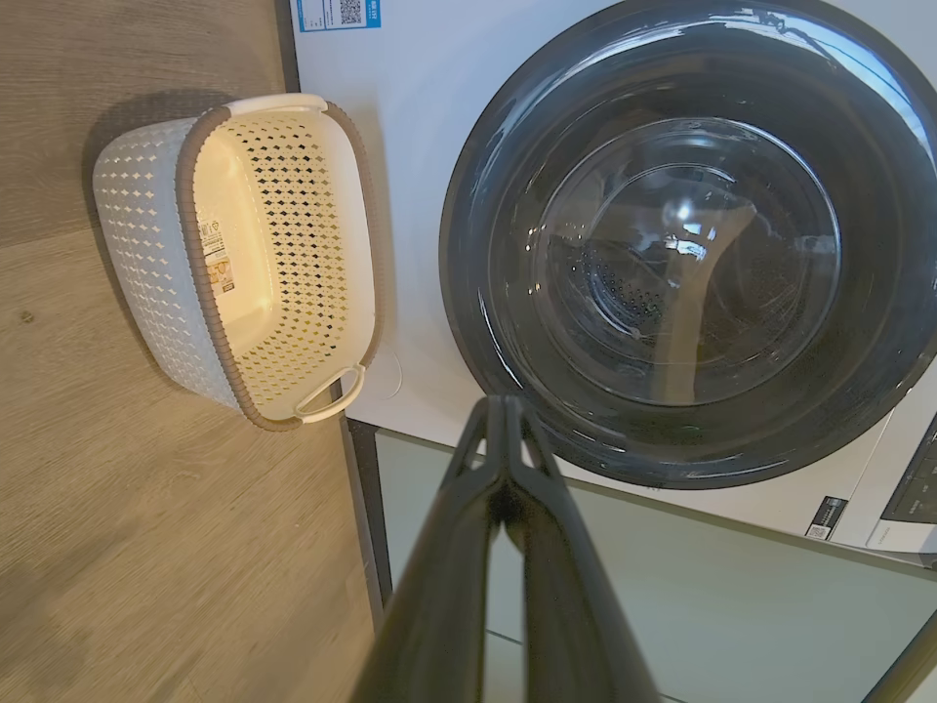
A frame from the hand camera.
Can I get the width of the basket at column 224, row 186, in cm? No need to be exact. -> I'd say 25 cm.
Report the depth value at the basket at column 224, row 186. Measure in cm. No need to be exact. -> 55 cm.
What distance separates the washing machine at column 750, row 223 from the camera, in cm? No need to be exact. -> Its depth is about 49 cm.
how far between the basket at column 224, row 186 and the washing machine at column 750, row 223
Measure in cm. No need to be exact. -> They're about 58 cm apart.
